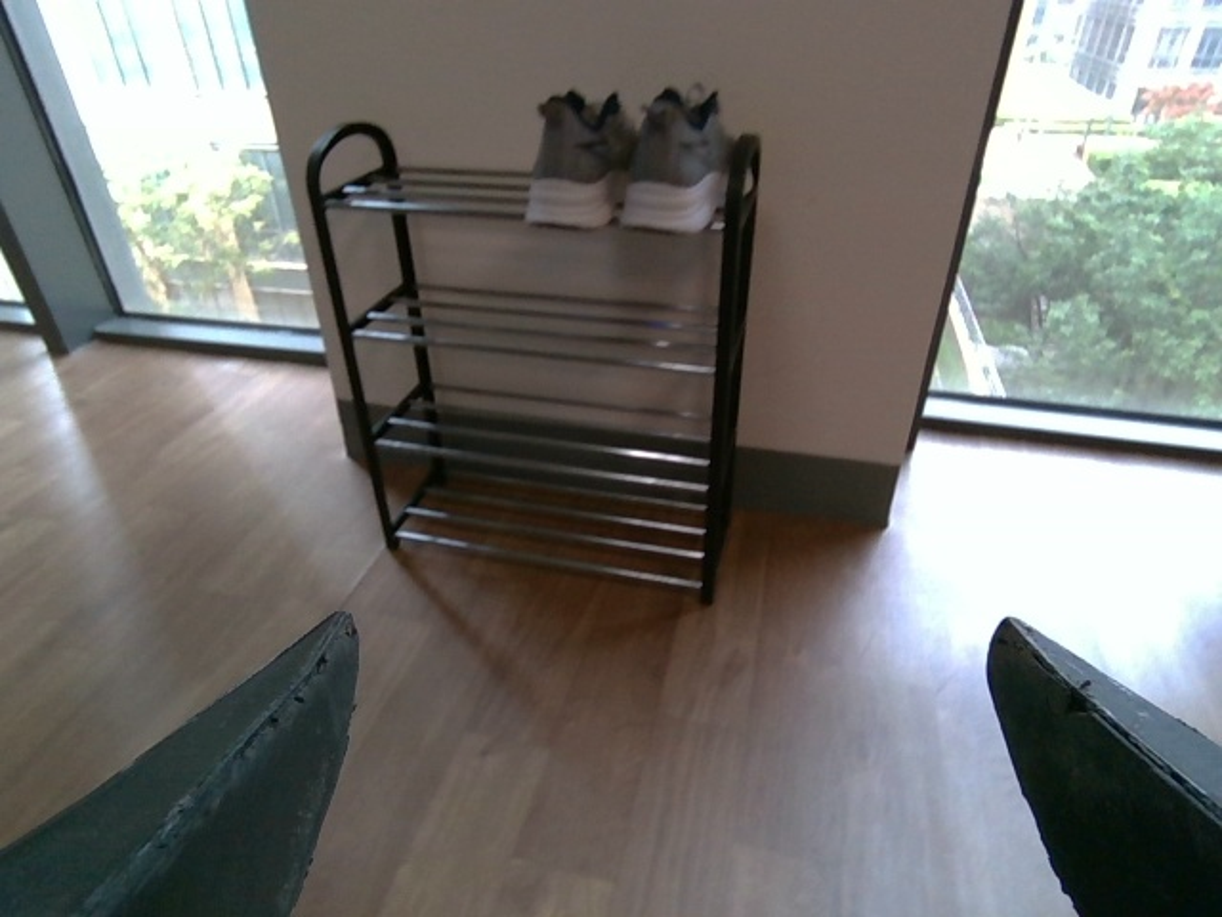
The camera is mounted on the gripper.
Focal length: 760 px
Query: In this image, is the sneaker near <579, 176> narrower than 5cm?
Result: no
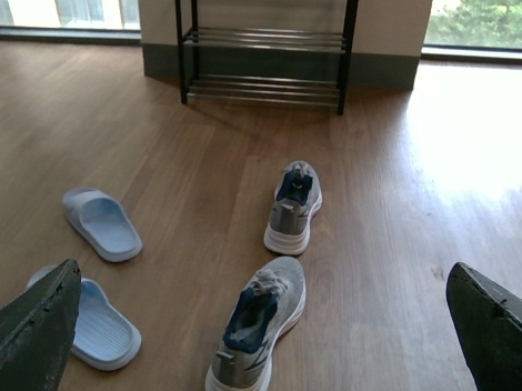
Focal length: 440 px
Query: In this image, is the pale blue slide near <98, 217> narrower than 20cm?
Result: yes
